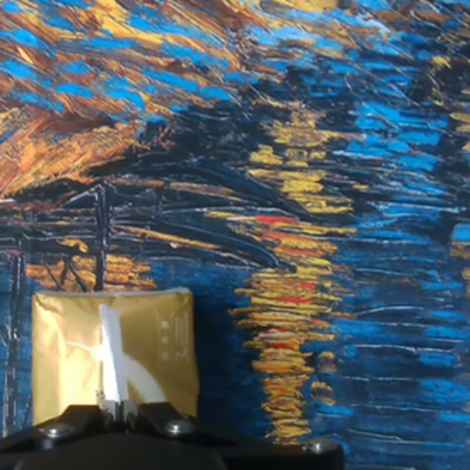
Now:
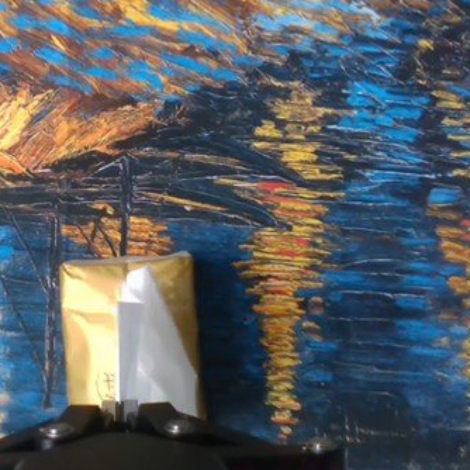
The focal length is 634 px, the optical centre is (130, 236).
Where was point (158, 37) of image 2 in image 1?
[139, 50]
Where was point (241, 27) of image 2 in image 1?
[233, 40]
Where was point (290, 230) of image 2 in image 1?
[294, 271]
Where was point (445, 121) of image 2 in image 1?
[467, 147]
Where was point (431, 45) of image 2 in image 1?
[447, 62]
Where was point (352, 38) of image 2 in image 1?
[359, 54]
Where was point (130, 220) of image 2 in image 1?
[106, 259]
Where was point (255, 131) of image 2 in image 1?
[250, 157]
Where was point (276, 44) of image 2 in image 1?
[273, 59]
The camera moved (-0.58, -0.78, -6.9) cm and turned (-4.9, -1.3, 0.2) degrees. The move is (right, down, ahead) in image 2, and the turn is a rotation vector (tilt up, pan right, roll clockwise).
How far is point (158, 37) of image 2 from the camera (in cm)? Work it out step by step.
In image 1: (139, 50)
Lens distortion: small
Corrected for the turn = (139, 50) rotated by (4.9, 1.3, -0.2) degrees = (153, -11)
Shift in y = -11 − 37 = -48 px
Pixels from centre = -11 − 236 = -247 px
Depth = (focal length × move down − pixels from centre × move ahead) ÷ shift = (634 × (-0.78) − (-247) × (-6.9)) ÷ (-48) = (-494.52 − 1704.3) ÷ (-48) = -2198.82 ÷ (-48) = 45.8 cm
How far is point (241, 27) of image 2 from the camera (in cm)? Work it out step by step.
In image 1: (233, 40)
Lens distortion: small
Corrected for the turn = (233, 40) rotated by (4.9, 1.3, -0.2) degrees = (250, -23)
Shift in y = -23 − 27 = -50 px
Pixels from centre = -23 − 236 = -259 px
Depth = (focal length × move down − pixels from centre × move ahead) ÷ shift = (634 × (-0.78) − (-259) × (-6.9)) ÷ (-50) = (-494.52 − 1787.1) ÷ (-50) = -2281.62 ÷ (-50) = 45.6 cm
